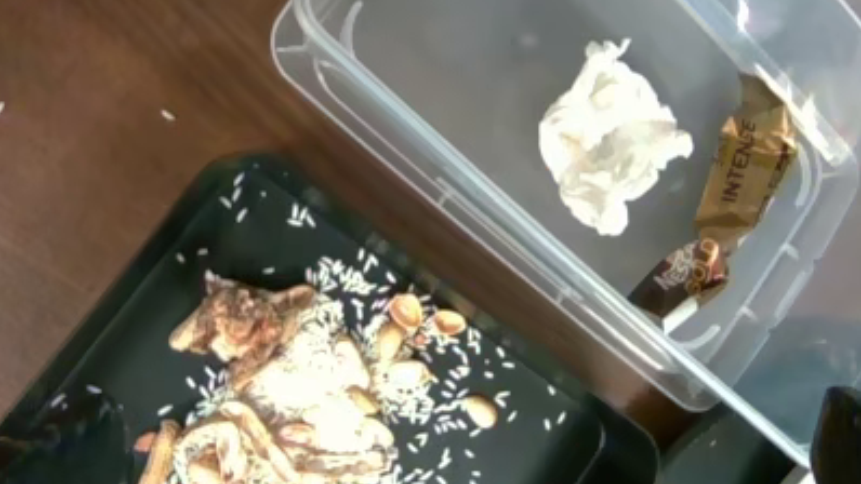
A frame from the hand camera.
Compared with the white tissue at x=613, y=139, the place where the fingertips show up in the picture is lower.
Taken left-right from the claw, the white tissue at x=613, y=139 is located 67 mm to the right.
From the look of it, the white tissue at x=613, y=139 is 347 mm from the camera.
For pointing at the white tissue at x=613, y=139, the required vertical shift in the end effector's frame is down.
